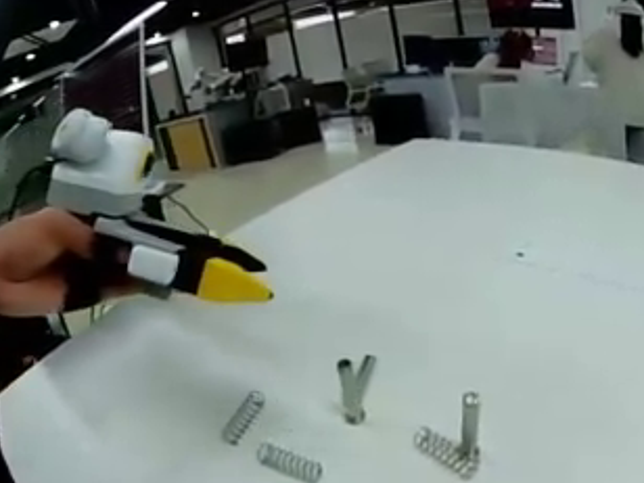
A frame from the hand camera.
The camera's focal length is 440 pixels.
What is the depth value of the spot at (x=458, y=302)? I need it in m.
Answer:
Around 0.459 m
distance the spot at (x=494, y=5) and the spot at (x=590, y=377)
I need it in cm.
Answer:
Around 342.6 cm
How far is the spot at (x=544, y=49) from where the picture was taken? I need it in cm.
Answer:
Around 281.5 cm
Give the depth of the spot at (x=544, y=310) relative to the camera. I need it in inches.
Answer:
Around 16.4 in
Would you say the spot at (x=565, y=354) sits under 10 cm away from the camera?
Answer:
No
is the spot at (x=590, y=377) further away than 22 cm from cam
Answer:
Yes
